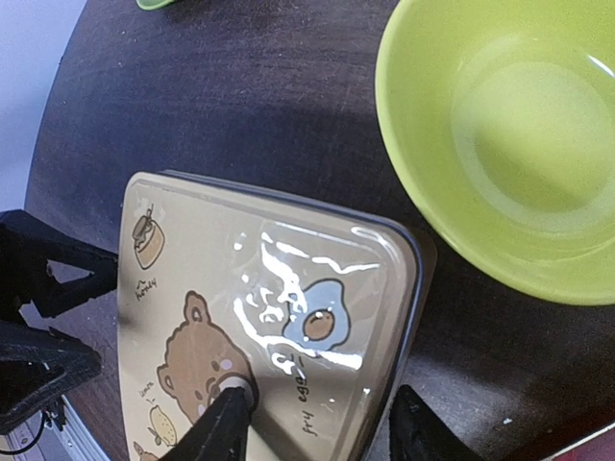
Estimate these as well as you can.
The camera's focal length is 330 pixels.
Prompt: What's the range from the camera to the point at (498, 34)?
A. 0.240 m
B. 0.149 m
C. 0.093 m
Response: C. 0.093 m

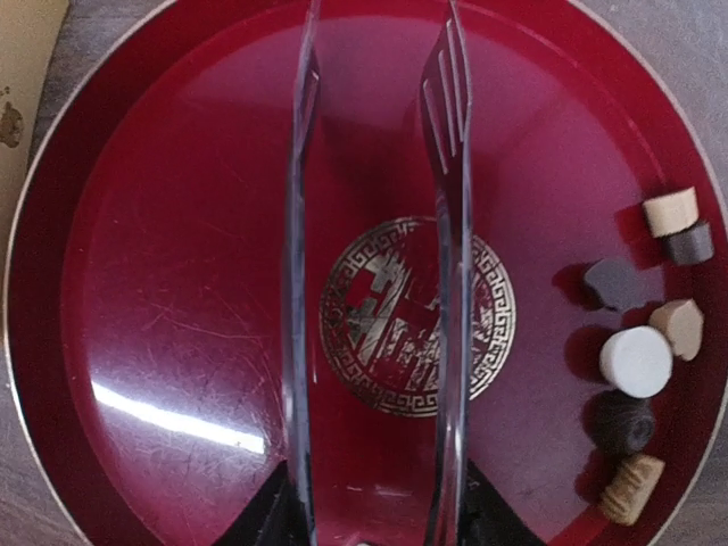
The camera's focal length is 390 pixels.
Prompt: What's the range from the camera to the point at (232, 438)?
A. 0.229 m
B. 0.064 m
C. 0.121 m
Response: C. 0.121 m

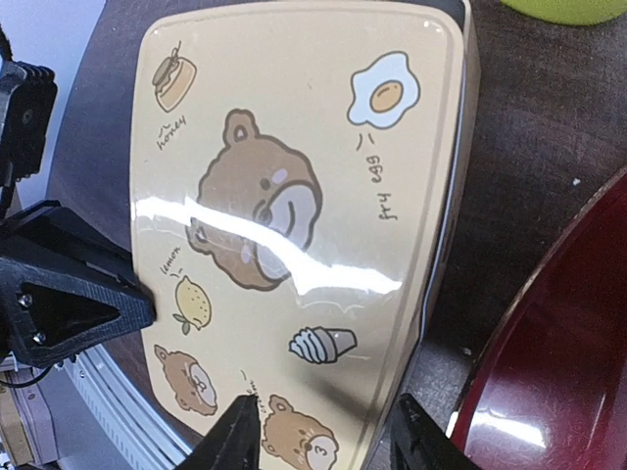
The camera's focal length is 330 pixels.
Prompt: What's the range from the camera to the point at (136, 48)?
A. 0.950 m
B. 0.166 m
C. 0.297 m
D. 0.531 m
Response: C. 0.297 m

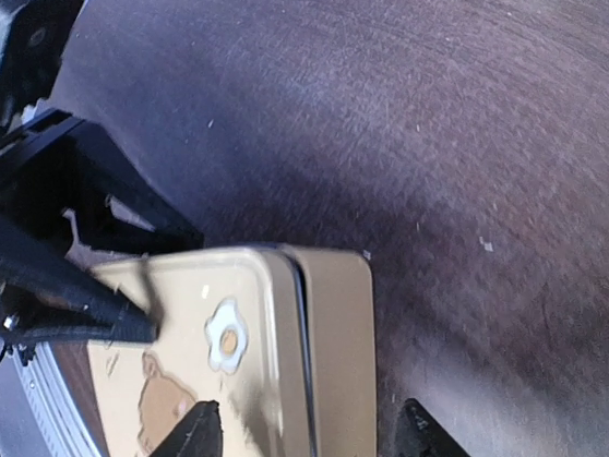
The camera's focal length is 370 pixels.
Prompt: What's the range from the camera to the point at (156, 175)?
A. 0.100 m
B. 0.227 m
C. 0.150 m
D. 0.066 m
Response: B. 0.227 m

